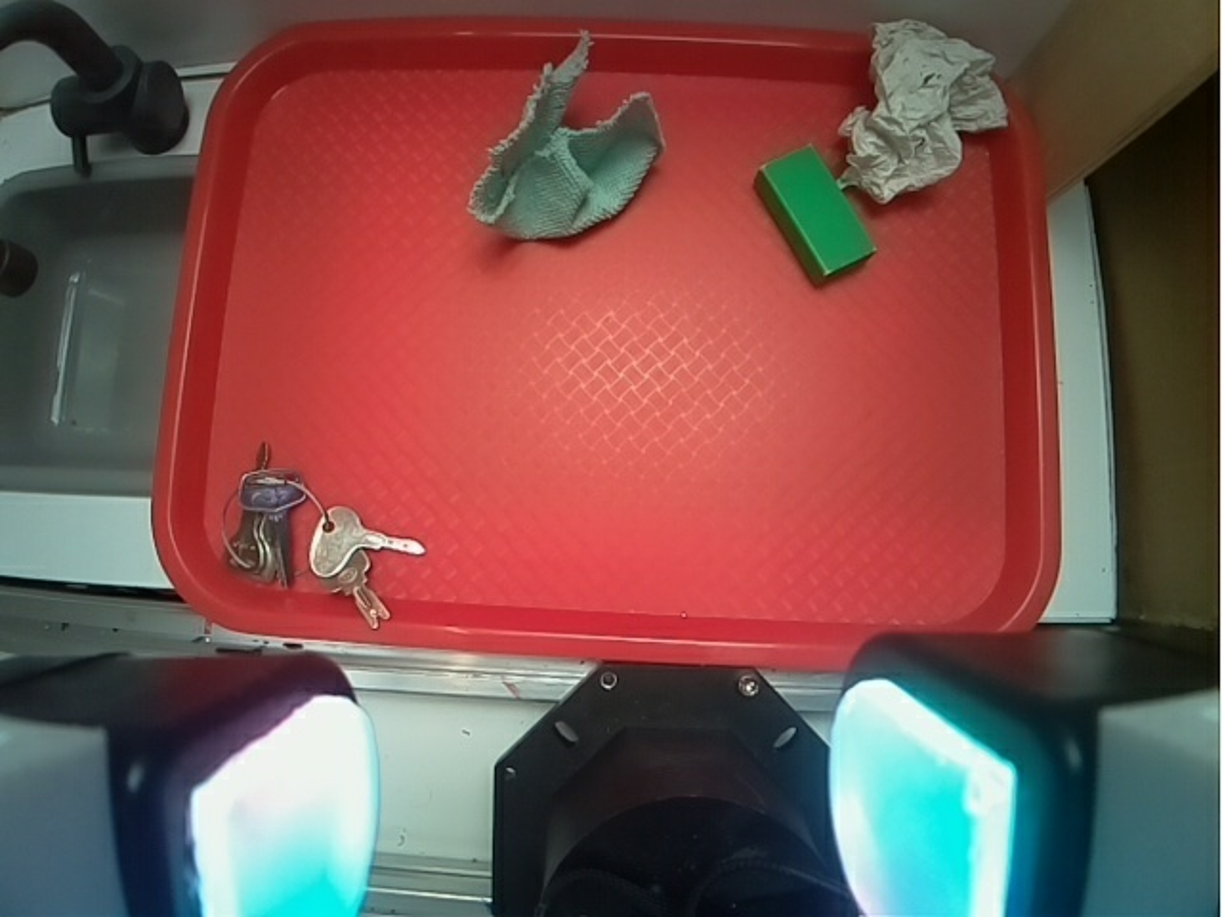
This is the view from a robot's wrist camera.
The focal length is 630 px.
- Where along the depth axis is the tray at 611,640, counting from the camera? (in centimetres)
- 28 centimetres
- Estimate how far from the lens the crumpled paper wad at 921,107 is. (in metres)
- 0.28 metres
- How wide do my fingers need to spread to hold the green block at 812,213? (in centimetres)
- 4 centimetres
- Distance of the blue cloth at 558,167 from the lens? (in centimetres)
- 29 centimetres
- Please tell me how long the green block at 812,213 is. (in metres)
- 0.06 metres
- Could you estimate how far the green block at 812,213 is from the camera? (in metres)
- 0.30 metres
